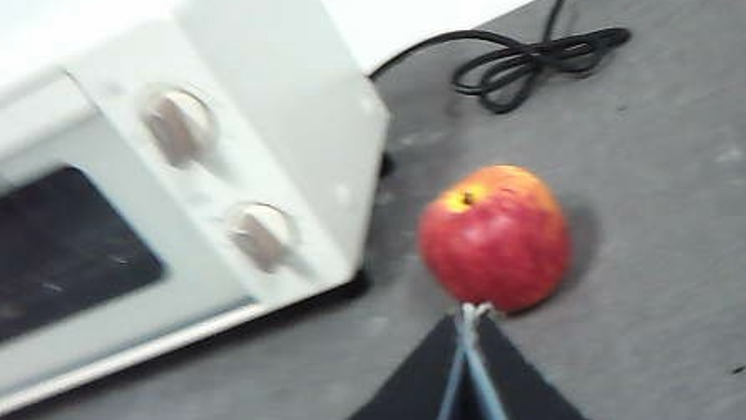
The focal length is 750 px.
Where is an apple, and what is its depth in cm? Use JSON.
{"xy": [492, 236], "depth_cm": 36.4}
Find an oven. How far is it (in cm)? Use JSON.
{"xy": [139, 173], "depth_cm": 39.8}
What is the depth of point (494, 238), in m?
0.36
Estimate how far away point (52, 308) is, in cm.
45.4
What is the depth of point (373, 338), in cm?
43.2
